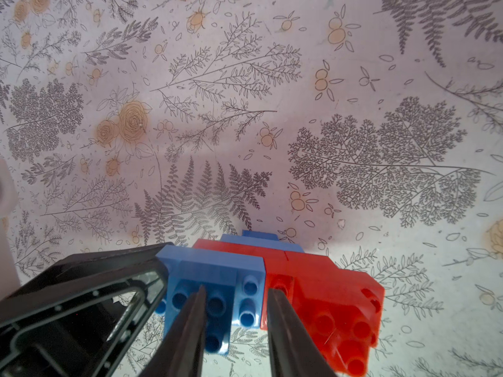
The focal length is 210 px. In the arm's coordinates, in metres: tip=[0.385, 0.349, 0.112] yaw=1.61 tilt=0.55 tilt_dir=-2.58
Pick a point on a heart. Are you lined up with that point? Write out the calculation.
Heart: pixel (322, 293)
Spot straight below the gripper: (251, 296)
Offset right in the image ≈ 0.033 m
Offset up in the image ≈ 0.003 m
Image right, in the arm's axes = (cos(yaw), sin(yaw)) = (cos(1.61), sin(1.61)) = (-0.039, 0.999)
Image up, in the arm's axes = (-sin(yaw), cos(yaw)) = (-0.999, -0.039)
Move = offset right × image right + offset up × image up = 0.033 × (-0.039, 0.999) + 0.003 × (-0.999, -0.039) = (-0.004, 0.033) m
New position = tip + move = (0.385, 0.349) + (-0.004, 0.033) = (0.381, 0.382) m
Length of the move = √((-0.004)² + 0.033²) = 0.033 m
Lined up (within 0.02 m)? 0.033 ≥ 0.02, so no
